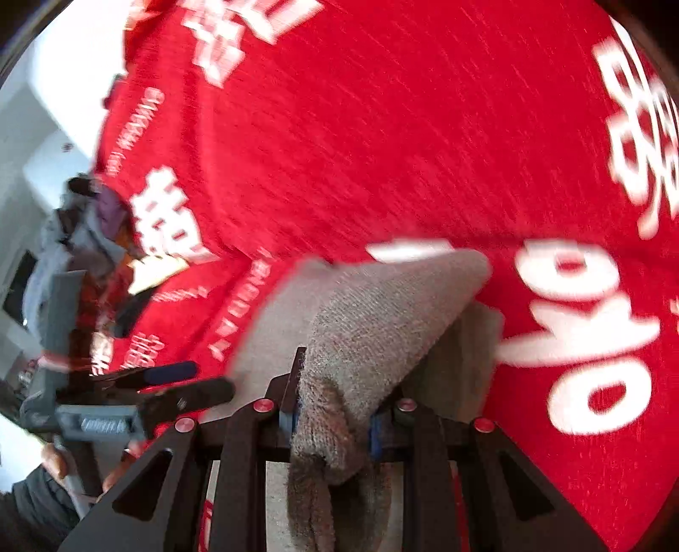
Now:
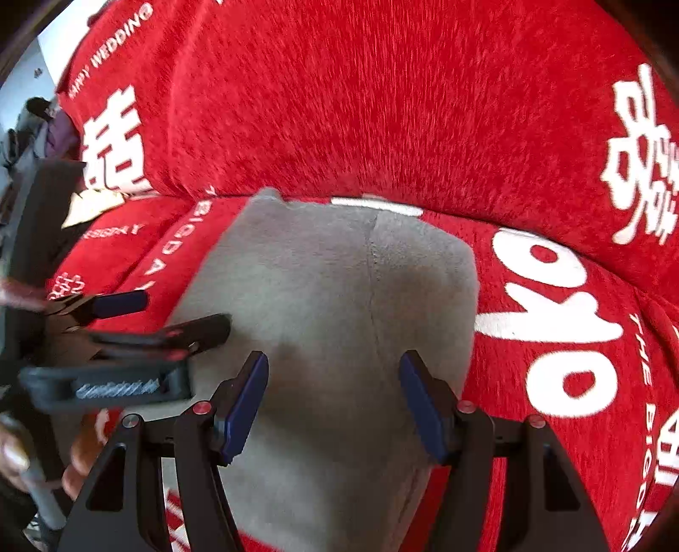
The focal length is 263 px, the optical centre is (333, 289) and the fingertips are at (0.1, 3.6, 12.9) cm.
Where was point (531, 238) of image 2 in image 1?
[555, 250]
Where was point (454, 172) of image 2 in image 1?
[467, 210]
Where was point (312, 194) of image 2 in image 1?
[352, 249]
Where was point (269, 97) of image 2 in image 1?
[291, 174]
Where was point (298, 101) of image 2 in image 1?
[318, 175]
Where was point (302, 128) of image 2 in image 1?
[328, 198]
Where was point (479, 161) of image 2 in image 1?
[486, 195]
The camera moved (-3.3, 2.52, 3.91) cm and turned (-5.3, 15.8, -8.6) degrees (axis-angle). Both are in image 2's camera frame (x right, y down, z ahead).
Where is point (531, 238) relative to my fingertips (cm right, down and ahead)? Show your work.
Same point in image 1: (555, 250)
Lens distortion: too large to triangulate
Estimated depth ≈ 21.3 cm
Right of the camera ≈ 20.8 cm
Down from the camera ≈ -5.4 cm
Offset = (right, down, depth) - fingertips = (20.8, -5.4, 21.3) - (0.1, 3.6, 12.9) = (20.7, -9.0, 8.4) cm
Would the fingertips close on that exact spot? no
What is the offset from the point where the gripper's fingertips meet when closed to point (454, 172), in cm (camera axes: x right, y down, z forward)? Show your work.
Same point in image 1: (467, 210)
Lens distortion: significant, but it mostly cancels in the depth
Without the rotation = (467, 210) rotated by (5.3, -15.8, 8.6) degrees = (399, 206)
Parallax in x = 399 - 454 = -55 px
Pixels from centre = 399 - 333 = 66 px
Depth = (focal length * move right - pixels from centre * move ahead) / parallax = (263 * (-3.3) - 66 * 3.91) / (-55) = (-867.9 - 258.06) / (-55) = -1125.96 / (-55) = 20.5 cm
Right of the camera ≈ 11.2 cm
Down from the camera ≈ -10.8 cm
Offset = (right, down, depth) - fingertips = (11.2, -10.8, 20.5) - (0.1, 3.6, 12.9) = (11.1, -14.4, 7.6) cm
Would the fingertips close on that exact spot? no
